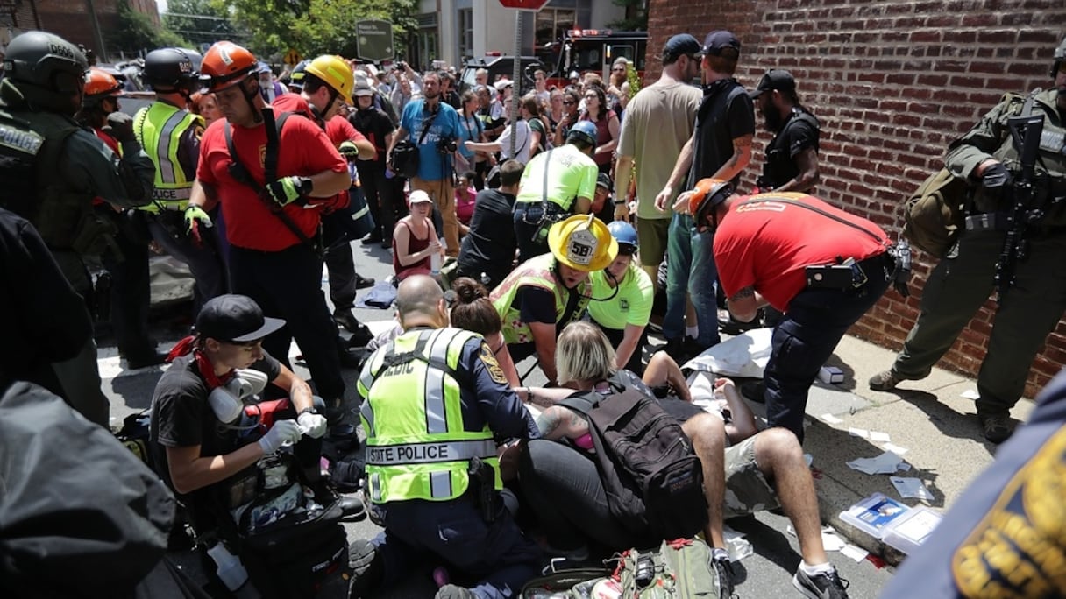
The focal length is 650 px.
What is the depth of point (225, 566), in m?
2.58
